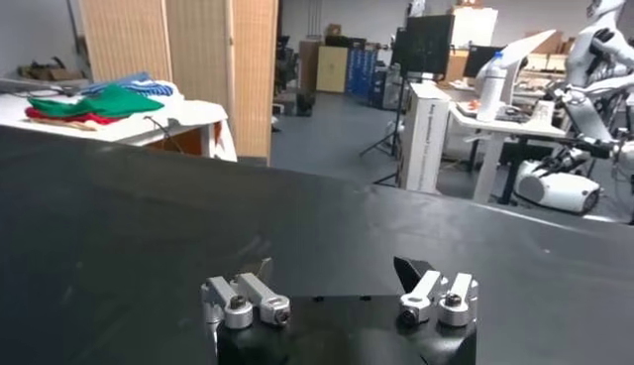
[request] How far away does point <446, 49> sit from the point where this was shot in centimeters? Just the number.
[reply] 186.3
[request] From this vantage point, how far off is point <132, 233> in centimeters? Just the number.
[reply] 41.4
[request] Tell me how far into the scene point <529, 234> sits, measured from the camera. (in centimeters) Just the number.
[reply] 46.6
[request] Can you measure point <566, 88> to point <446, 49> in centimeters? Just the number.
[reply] 99.3
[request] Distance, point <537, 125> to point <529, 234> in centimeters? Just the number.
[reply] 92.3
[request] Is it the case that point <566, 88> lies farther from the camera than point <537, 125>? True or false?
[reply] true
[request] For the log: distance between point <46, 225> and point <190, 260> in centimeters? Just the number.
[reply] 21.6
